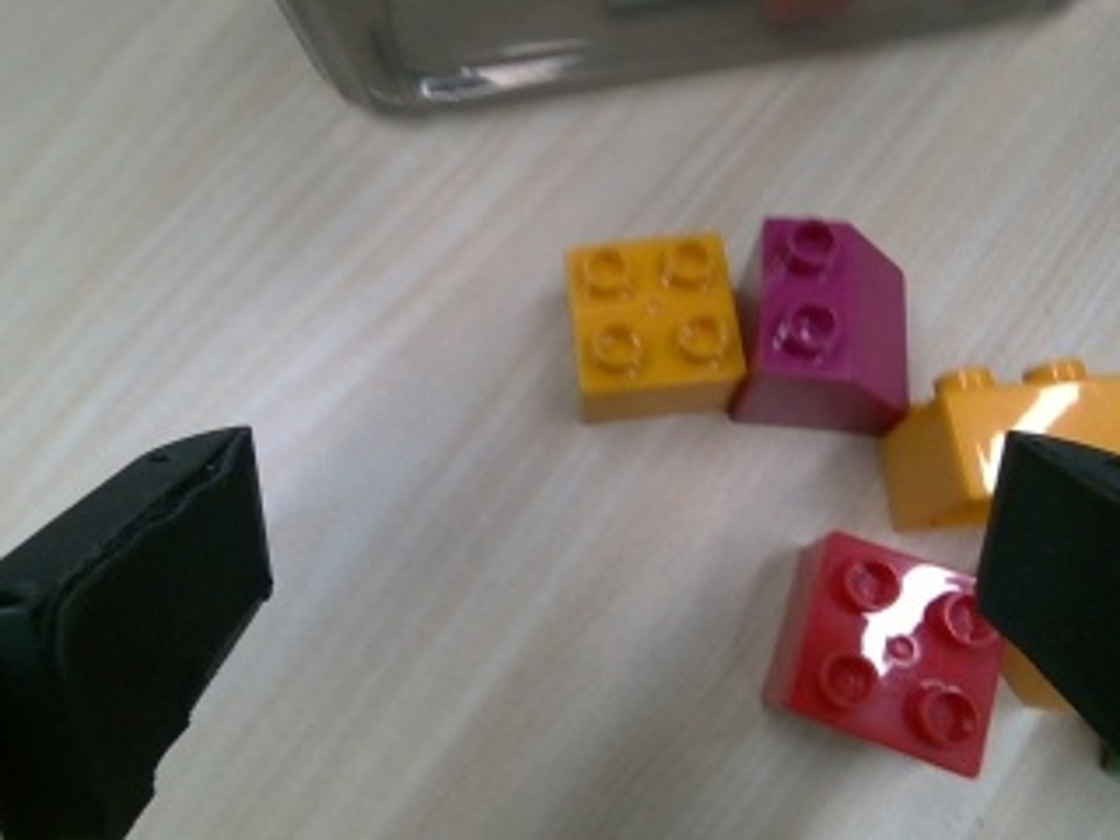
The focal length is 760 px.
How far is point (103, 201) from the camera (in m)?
0.19
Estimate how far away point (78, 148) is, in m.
0.19
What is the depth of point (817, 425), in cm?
15.5
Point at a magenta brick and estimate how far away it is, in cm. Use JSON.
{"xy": [824, 285], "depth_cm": 13.6}
